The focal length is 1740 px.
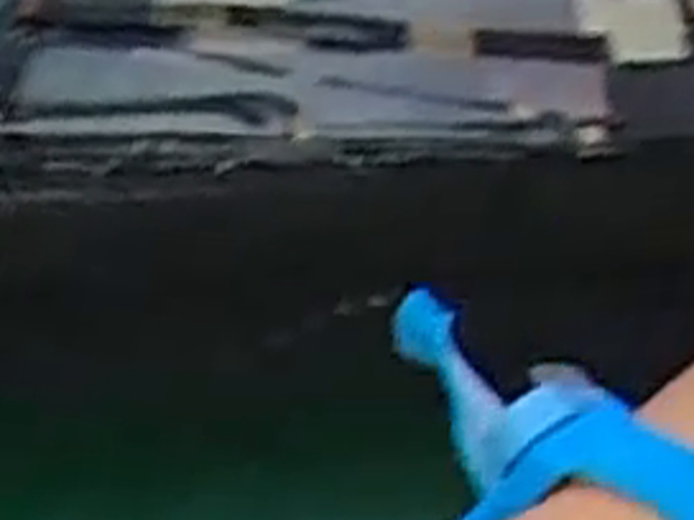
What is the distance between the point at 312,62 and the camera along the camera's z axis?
0.414 metres

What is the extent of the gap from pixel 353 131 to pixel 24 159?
0.241 feet

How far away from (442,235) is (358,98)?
38mm

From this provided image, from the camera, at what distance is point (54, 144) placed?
391mm

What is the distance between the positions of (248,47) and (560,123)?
8.2 cm

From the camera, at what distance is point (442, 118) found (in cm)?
39.0

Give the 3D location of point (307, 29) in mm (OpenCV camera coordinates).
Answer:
(-10, -57, 431)

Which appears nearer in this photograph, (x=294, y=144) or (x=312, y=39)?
(x=294, y=144)

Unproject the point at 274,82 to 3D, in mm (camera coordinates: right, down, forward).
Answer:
(-17, -41, 407)

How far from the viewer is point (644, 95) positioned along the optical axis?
0.391 metres

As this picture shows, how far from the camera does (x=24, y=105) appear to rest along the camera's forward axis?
403 millimetres

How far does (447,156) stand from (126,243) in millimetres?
74

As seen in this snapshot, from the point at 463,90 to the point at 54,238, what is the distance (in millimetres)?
98

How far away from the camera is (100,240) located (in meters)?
0.389

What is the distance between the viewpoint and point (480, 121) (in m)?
0.387

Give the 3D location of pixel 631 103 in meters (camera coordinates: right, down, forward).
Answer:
(0.062, -0.034, 0.388)

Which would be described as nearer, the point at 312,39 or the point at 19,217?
the point at 19,217

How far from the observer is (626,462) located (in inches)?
10.55

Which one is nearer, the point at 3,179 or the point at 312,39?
the point at 3,179

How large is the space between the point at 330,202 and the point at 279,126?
21 mm

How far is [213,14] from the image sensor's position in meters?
0.438
